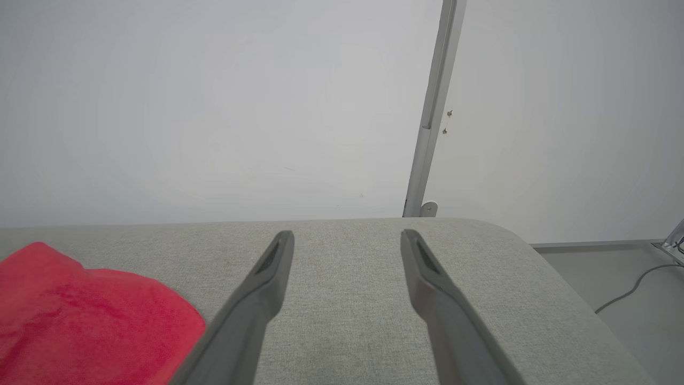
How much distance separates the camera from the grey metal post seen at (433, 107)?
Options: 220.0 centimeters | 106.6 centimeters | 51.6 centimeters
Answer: 51.6 centimeters
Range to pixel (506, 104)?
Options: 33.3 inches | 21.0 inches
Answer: 21.0 inches
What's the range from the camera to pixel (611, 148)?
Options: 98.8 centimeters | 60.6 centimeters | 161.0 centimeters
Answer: 60.6 centimeters
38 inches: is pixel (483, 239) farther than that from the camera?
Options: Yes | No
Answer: No
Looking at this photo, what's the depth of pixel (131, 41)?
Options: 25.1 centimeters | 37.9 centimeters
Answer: 37.9 centimeters
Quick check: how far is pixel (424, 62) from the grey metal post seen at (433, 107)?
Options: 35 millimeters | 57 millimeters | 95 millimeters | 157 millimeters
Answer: 95 millimeters
